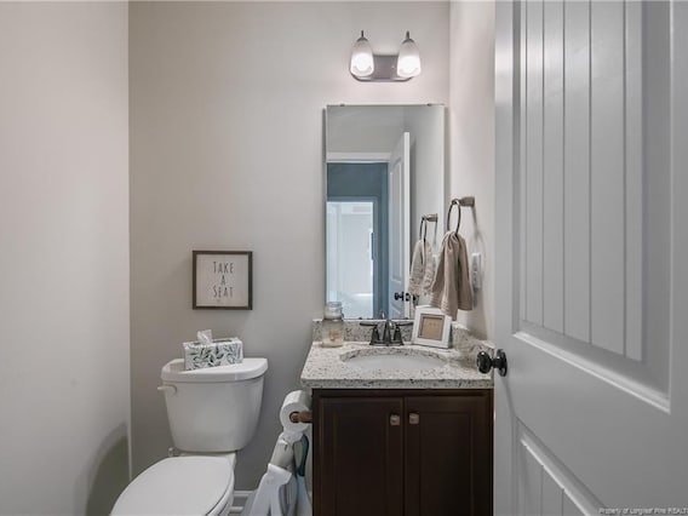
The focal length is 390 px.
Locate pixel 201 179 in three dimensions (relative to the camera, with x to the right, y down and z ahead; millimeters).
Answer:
(-689, -378, 1880)

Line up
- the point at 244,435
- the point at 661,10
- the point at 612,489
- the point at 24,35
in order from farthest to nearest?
the point at 244,435
the point at 24,35
the point at 612,489
the point at 661,10

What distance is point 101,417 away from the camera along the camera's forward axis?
165 centimetres

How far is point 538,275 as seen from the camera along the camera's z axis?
79 cm

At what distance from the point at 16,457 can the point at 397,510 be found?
1.21 meters

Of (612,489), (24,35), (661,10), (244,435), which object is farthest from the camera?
(244,435)

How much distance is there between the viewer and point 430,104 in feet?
6.14

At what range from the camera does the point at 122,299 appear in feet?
6.01

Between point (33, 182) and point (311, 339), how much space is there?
1247mm

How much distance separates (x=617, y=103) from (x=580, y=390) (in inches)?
17.6

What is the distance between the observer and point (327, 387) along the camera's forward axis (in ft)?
4.16

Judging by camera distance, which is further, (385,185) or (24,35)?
(385,185)

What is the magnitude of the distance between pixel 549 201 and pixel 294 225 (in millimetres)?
1313

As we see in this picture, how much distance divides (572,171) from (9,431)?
65.0 inches

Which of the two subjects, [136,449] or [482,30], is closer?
[482,30]

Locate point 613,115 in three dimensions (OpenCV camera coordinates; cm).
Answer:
(39, -20, 56)

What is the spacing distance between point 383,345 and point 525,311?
0.97 meters

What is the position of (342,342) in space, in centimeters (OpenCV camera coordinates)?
(-1, 38, 178)

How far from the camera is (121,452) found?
1816mm

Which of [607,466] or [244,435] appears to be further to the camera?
[244,435]

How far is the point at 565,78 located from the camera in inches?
26.9

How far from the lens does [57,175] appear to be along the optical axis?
1390 millimetres

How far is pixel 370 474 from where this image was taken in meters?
1.27
